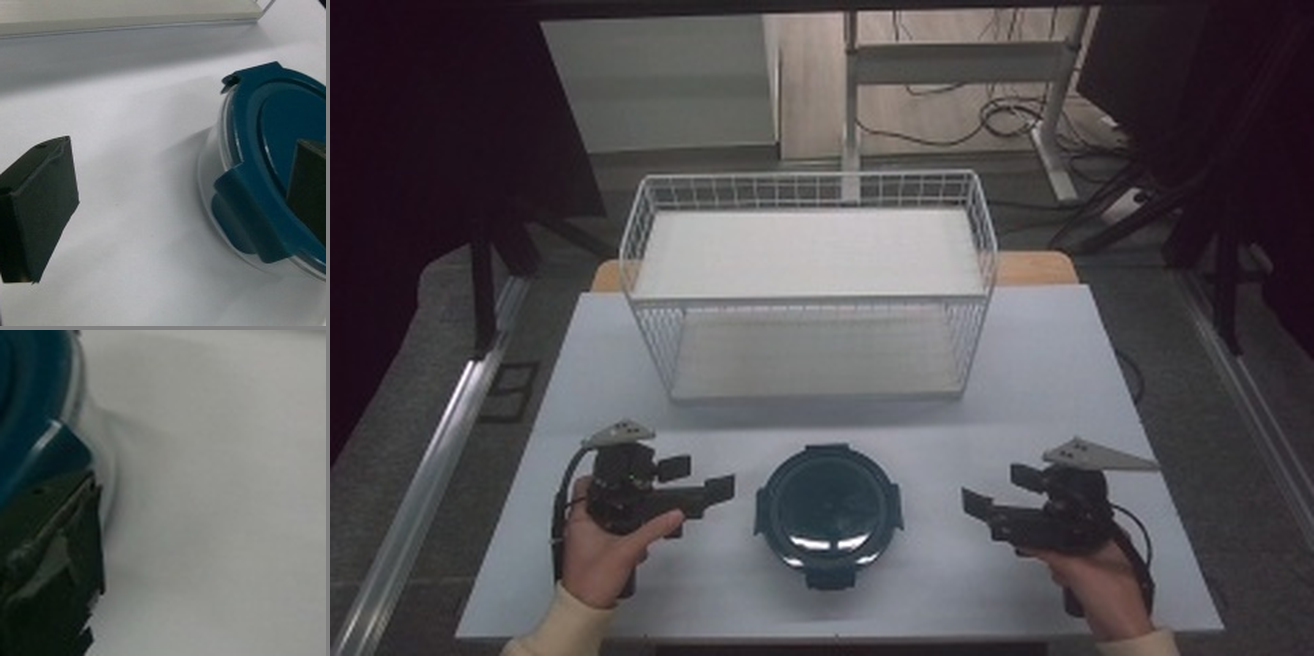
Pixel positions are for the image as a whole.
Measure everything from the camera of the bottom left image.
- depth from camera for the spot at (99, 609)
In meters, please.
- 0.214 m
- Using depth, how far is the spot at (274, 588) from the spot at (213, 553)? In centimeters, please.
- 2.7 cm
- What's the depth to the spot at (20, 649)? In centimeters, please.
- 7.4 cm
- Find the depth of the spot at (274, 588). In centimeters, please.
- 18.8 cm
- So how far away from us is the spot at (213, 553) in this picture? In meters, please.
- 0.205 m
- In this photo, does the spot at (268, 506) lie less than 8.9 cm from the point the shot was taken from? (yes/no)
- no
